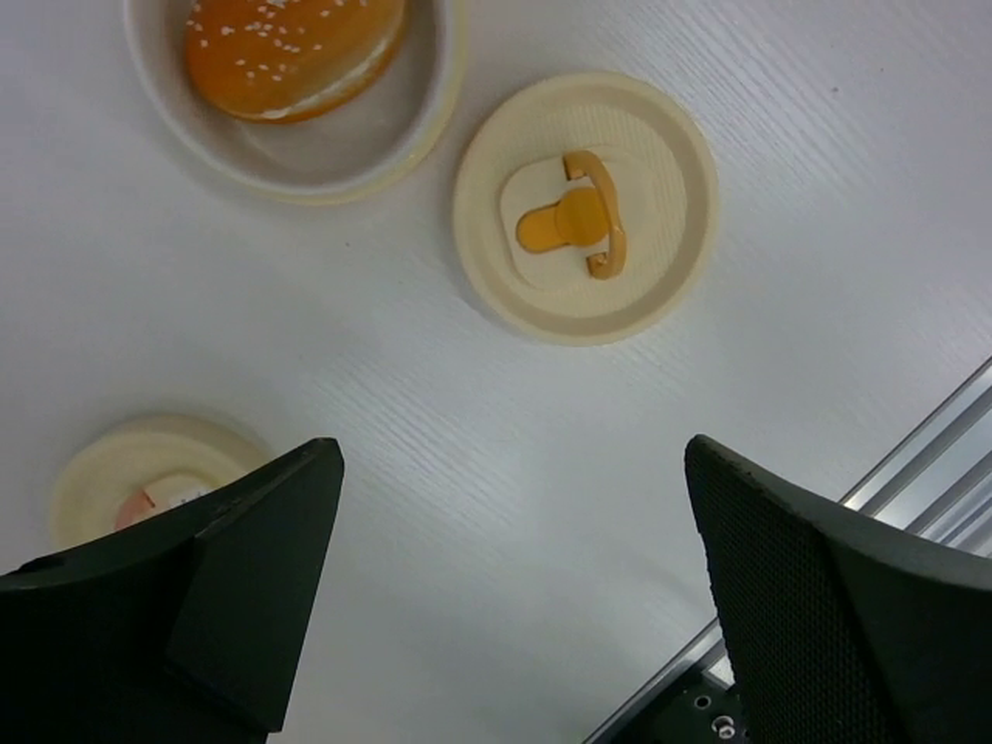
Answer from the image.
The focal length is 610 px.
- Find the true width of the lid near x=586, y=200. In inches, please. Answer in JSON.
- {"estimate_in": 4.4}
- What is the distance between the camera and the lid near x=586, y=200 in inches? Answer in JSON.
- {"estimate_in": 10.0}
